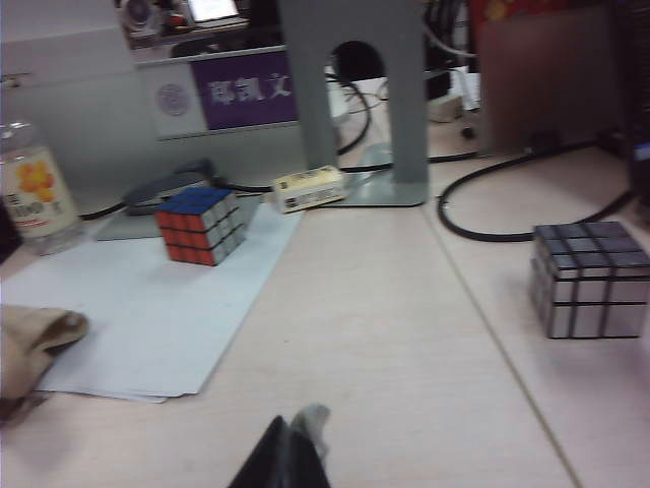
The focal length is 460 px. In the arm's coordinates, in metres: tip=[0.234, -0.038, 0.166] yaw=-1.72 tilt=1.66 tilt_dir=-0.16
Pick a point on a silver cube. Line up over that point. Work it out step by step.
Silver cube: at (591, 278)
Spot straight below the gripper: below the picture
Offset right in the picture ≈ 0.149 m
Offset up in the picture ≈ 0.172 m
Picture right, in the arm's axes = (cos(yaw), sin(yaw)) = (cos(-1.72), sin(-1.72)) = (-0.149, -0.989)
Picture up, in the arm's axes = (-sin(yaw), cos(yaw)) = (0.989, -0.149)
Move = offset right × picture right + offset up × picture up = 0.149 × (-0.149, -0.989) + 0.172 × (0.989, -0.149) = (0.148, -0.173) m
New position = tip + move = (0.234, -0.038) + (0.148, -0.173) = (0.382, -0.211) m
Distance to move = √(0.148² + (-0.173)²) = 0.228 m
Already lined up (within 0.02 m)? 0.228 ≥ 0.02, so no
